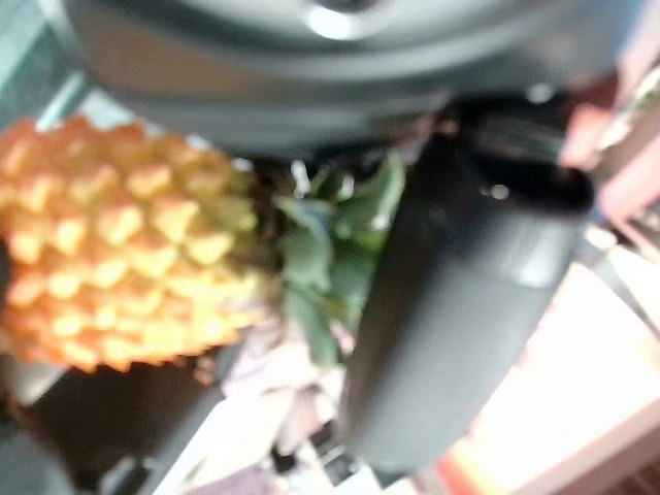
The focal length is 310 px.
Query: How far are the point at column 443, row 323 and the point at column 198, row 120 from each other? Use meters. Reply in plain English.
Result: They're about 0.063 metres apart.
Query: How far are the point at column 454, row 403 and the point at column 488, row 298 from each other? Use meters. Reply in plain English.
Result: They're about 0.031 metres apart.
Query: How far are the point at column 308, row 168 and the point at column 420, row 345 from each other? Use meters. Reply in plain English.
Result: They're about 0.075 metres apart.
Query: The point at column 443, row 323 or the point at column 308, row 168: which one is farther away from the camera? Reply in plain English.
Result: I think the point at column 308, row 168.
